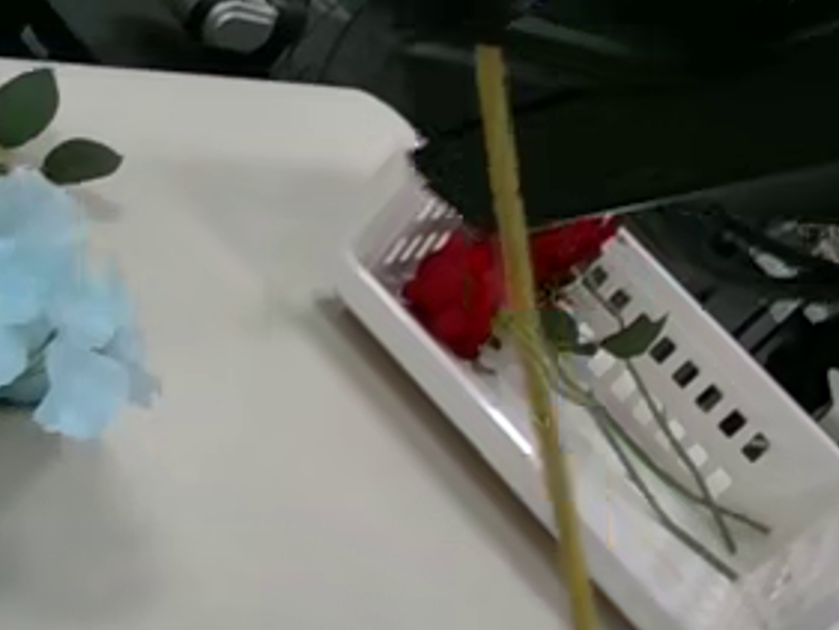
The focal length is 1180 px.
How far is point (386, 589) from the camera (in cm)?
55.5
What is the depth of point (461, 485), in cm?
68.0
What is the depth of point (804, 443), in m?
0.86
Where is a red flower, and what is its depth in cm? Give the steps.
Pixel: (458, 294)
Endpoints: (421, 262), (498, 313)
Size in pixels = √((498 − 421)² + (313 − 262)²) = 92 px
Real size ≈ 6.0 cm
Distance from the camera = focal length × real size ÷ size in pixels = 1180 × 6.0 ÷ 92 = 77.0 cm
